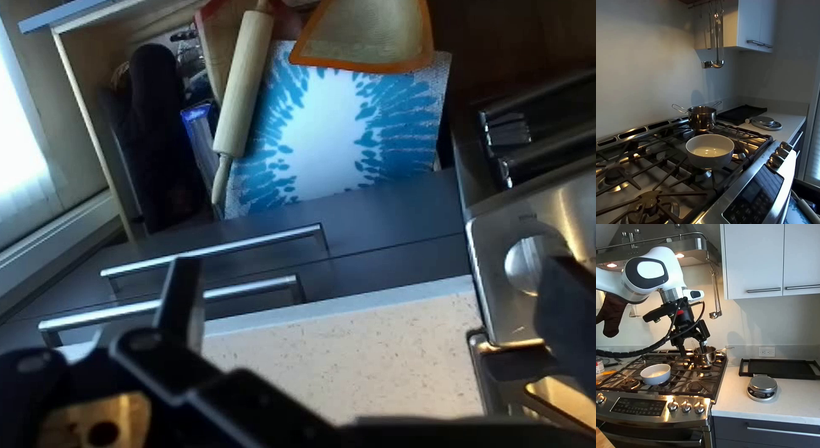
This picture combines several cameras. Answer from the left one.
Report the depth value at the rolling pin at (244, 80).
roughly 1137 mm
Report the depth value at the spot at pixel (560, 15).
roughly 1245 mm
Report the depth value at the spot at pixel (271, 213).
roughly 1102 mm
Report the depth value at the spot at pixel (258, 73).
roughly 1146 mm
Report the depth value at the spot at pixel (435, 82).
roughly 1037 mm
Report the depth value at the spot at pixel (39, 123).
roughly 1227 mm
